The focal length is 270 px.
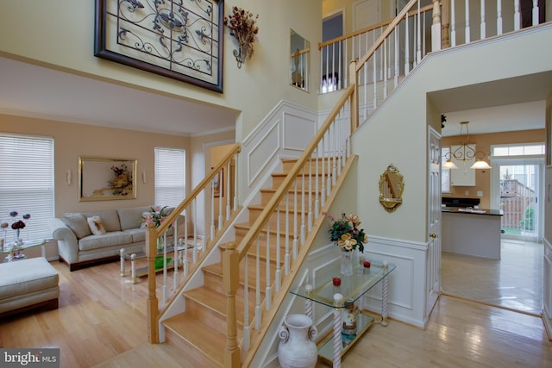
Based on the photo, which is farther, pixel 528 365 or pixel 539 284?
pixel 539 284

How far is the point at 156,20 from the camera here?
8.07 ft

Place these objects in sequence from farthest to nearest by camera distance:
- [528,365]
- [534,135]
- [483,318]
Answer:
1. [534,135]
2. [483,318]
3. [528,365]

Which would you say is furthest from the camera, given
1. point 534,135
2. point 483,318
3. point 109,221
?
point 534,135

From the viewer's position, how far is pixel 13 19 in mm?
1755

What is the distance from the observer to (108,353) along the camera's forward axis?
232cm

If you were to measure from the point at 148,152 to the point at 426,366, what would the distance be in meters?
5.96

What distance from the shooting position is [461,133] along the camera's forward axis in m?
6.96

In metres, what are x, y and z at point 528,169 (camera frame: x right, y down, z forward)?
(6.07, -0.35, 6.50)

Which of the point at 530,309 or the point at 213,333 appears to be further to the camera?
the point at 530,309

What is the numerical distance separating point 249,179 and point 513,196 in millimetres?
7081

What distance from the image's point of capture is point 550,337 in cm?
251

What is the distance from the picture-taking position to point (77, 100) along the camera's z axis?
3.69 metres

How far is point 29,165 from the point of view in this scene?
178 inches

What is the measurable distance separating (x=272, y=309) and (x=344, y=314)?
889 millimetres

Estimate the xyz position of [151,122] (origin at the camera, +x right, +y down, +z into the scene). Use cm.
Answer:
(-242, -119, 524)

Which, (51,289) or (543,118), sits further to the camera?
(543,118)

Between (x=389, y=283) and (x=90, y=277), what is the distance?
421cm

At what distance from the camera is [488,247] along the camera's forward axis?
5.16 meters

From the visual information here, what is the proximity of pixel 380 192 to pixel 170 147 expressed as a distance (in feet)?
16.5

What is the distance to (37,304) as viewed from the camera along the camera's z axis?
296cm

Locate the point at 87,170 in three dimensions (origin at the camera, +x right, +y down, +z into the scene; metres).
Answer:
(-3.56, -0.26, 5.11)

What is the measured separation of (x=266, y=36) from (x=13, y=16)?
2.59 m
